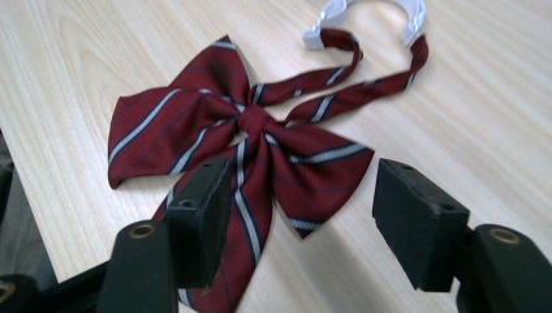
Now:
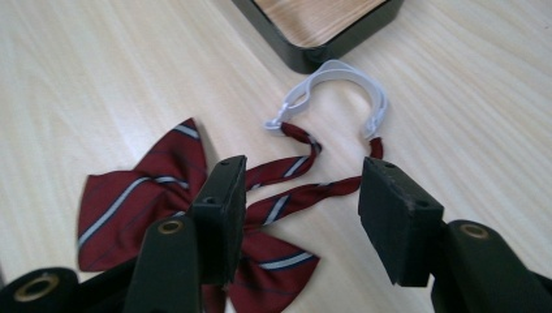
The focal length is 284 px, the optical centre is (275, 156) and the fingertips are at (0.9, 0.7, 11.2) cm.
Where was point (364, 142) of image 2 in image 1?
[405, 49]
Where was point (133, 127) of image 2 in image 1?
[165, 53]
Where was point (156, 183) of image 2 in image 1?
[193, 94]
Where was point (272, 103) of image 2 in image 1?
[307, 24]
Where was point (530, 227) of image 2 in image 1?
out of view
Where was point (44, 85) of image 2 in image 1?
[75, 24]
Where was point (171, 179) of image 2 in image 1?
[208, 91]
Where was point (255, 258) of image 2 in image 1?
[302, 153]
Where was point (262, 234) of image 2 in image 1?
[311, 127]
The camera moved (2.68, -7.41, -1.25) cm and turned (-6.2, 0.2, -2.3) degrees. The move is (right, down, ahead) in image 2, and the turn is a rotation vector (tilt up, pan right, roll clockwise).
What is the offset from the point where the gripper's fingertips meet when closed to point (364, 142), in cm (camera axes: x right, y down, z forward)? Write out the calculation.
In image 1: (405, 49)
Lens distortion: small
Without the rotation = (405, 49) rotated by (6.2, -0.2, 2.3) degrees = (415, 18)
Parallax in y = 18 - 142 = -124 px
Pixels from centre = 18 - 156 = -138 px
Depth = (focal length * move down - pixels from centre * move ahead) / parallax = (284 * (-7.41) - (-138) * (-1.25)) / (-124) = (-2104.44 - 172.5) / (-124) = -2276.94 / (-124) = 18.4 cm
Right of the camera = (x - centre x) * depth / focal length = (364 - 275) * 18.4 / 284 = 5.8 cm
Down from the camera = (y - centre y) * depth / focal length = (142 - 156) * 18.4 / 284 = -0.9 cm
Offset = (right, down, depth) - fingertips = (5.8, -0.9, 18.4) - (0.9, 0.7, 11.2) = (4.9, -1.6, 7.2) cm
Would closing now pinch that exact spot? no
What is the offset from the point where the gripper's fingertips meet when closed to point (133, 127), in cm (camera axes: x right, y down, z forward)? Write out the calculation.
In image 1: (165, 53)
Lens distortion: small
Without the rotation = (165, 53) rotated by (6.2, -0.2, 2.3) degrees = (164, 12)
Parallax in y = 12 - 127 = -115 px
Pixels from centre = 12 - 156 = -144 px
Depth = (focal length * move down - pixels from centre * move ahead) / parallax = (284 * (-7.41) - (-144) * (-1.25)) / (-115) = (-2104.44 - 180) / (-115) = -2284.44 / (-115) = 19.9 cm
Right of the camera = (x - centre x) * depth / focal length = (133 - 275) * 19.9 / 284 = -9.9 cm
Down from the camera = (y - centre y) * depth / focal length = (127 - 156) * 19.9 / 284 = -2.0 cm
Offset = (right, down, depth) - fingertips = (-9.9, -2.0, 19.9) - (0.9, 0.7, 11.2) = (-10.8, -2.7, 8.7) cm
Would closing now pinch that exact spot? no
